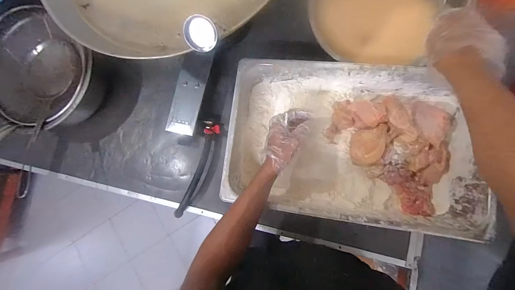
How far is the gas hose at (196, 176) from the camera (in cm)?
66.7
